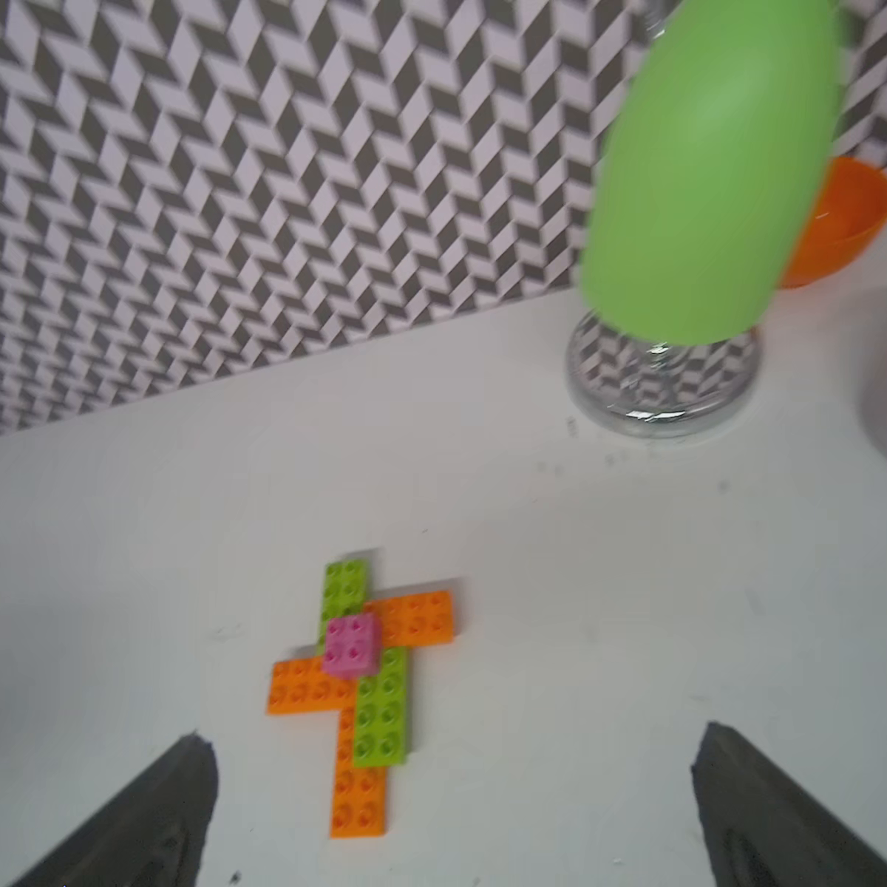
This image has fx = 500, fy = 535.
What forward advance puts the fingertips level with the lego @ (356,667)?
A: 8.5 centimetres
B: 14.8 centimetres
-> B
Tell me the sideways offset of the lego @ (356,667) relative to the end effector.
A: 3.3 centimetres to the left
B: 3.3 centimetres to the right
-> A
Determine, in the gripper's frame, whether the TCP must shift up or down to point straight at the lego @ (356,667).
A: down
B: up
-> A
